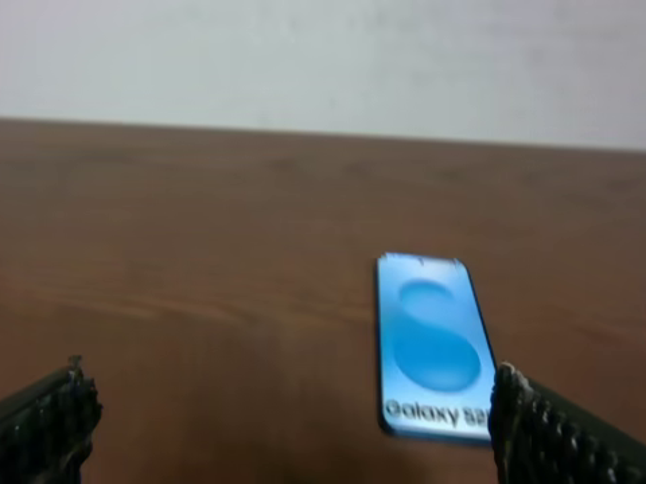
Depth reading at the phone?
277 mm

For alignment with the phone, would you move the gripper left or right?
Right

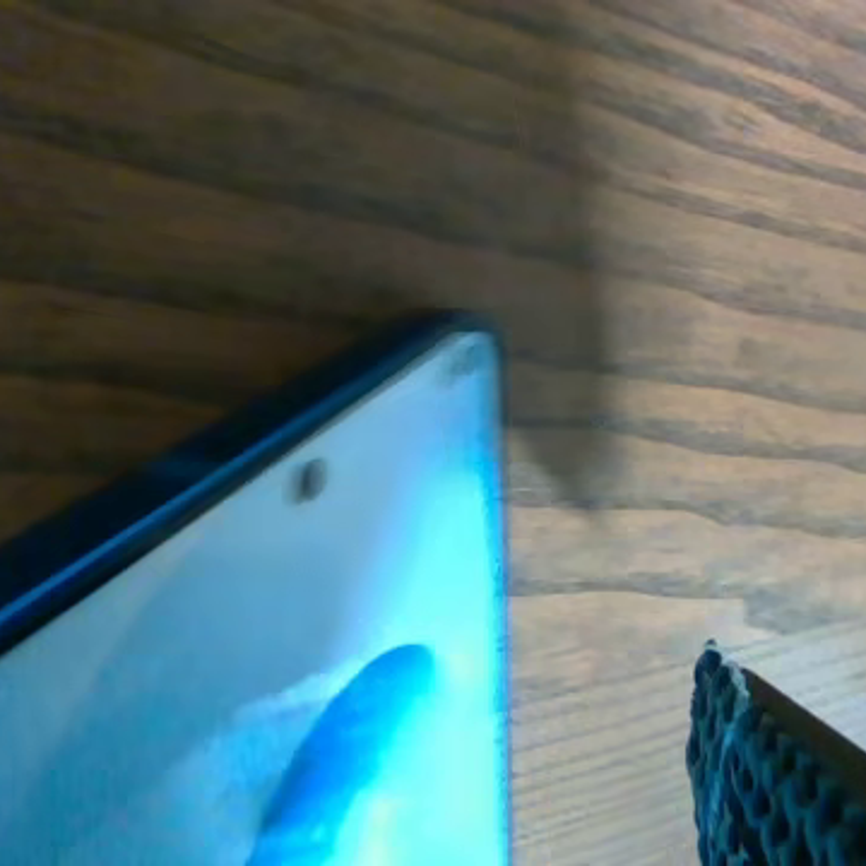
Depth reading at the phone?
85 mm

For alignment with the phone, would you move the gripper left or right?
Left

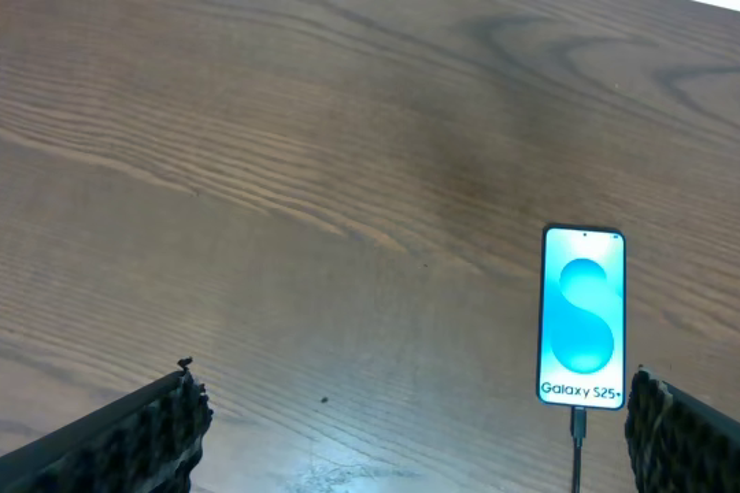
Depth reading at the phone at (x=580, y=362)?
388 mm

For alignment with the phone, would you move the gripper left or right?
Right

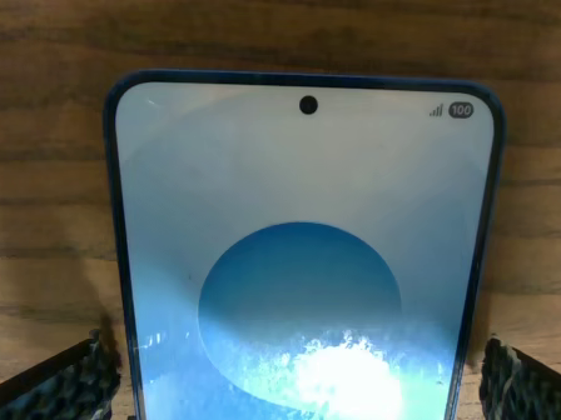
Depth reading at the phone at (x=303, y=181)?
78 mm

